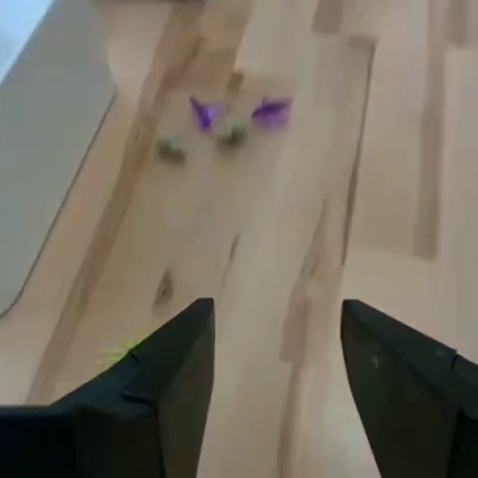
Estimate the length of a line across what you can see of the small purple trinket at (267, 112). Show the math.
True span ≈ 2.2 cm
Edges: (252, 112), (288, 112)
Span in the image = 288 - 252 = 36 px
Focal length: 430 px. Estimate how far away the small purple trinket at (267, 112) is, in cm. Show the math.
Depth = focal length × true span / span in the image = 430 × 2.2 / 36 = 26.3 cm
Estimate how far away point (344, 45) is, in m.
0.281
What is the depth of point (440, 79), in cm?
26.2
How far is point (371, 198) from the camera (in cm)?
22.8
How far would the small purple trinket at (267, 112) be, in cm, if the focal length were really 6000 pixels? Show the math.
Depth = focal length × true span / span in the image = 6000 × 2.2 / 36 = 366.7 cm
